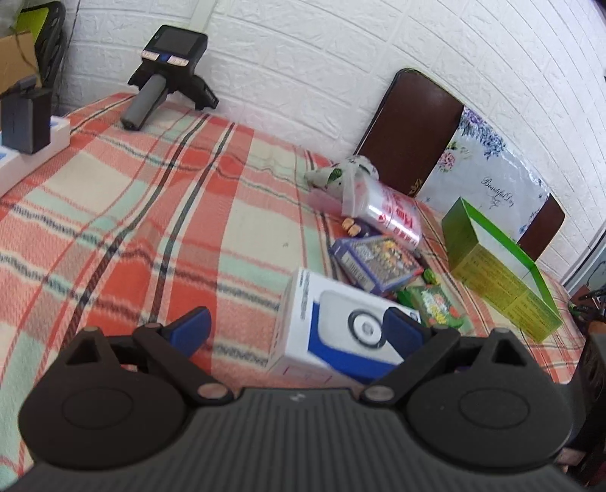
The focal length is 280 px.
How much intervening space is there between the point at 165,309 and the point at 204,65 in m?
0.47

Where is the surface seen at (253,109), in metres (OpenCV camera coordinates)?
(-0.079, -0.257, 0.494)

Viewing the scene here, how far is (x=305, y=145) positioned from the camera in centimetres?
54.9

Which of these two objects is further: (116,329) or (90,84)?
(90,84)

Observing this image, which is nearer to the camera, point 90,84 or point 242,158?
point 242,158

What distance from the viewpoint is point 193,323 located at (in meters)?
0.11

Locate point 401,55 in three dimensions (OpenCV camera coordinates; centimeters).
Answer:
(20.5, -36.5, 42.9)

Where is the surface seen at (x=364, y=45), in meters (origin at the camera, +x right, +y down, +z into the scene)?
(0.128, -0.368, 0.421)

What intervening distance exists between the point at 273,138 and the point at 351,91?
179 mm

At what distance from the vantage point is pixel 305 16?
1.259 feet

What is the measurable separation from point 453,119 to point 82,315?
0.66 meters

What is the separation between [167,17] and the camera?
353mm

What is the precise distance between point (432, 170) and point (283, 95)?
358mm

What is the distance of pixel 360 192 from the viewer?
326 millimetres

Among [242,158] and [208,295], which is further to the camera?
[242,158]

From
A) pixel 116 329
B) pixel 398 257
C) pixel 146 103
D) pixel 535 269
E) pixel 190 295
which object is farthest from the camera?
pixel 535 269

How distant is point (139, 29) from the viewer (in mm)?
357

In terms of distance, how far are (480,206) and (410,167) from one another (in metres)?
0.26

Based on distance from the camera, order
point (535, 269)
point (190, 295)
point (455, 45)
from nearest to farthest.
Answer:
point (190, 295) → point (455, 45) → point (535, 269)

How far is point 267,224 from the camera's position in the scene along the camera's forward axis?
11.00 inches

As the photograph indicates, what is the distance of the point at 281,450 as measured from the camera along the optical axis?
42mm

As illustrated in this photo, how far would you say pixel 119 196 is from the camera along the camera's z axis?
0.22 metres

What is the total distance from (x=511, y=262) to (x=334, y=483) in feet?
2.26
